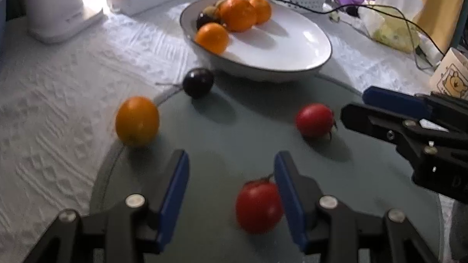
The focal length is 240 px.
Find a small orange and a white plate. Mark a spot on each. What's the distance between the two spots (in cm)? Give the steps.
Small orange: pixel (212, 36), depth ≈ 21.9 cm
White plate: pixel (287, 48), depth ≈ 27.7 cm
Offset across the image ≈ 8.7 cm
Depth offset = 27.7 − 21.9 = 5.8 cm
Distance = √(offset across the image² + depth offset²) = √(8.7² + 5.8²) = 10.5 cm
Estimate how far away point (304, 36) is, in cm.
29.1
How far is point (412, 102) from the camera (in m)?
0.137
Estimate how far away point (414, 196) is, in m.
0.161
